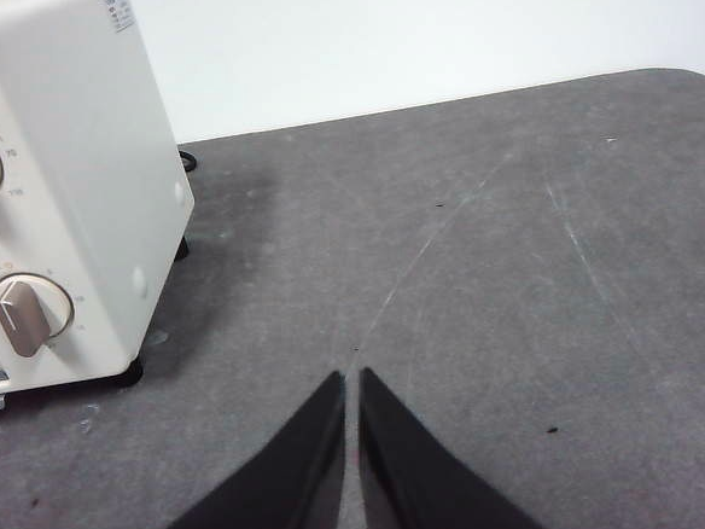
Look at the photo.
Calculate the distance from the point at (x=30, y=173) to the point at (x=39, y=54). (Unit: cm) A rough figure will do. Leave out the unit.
5
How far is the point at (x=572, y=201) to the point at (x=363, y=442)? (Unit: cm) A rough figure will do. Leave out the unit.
39
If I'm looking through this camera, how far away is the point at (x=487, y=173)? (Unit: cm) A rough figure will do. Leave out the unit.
50
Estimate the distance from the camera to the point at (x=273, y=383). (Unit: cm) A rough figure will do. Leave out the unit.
31
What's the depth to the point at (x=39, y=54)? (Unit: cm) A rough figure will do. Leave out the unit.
24
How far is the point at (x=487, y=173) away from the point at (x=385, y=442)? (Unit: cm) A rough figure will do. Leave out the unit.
45
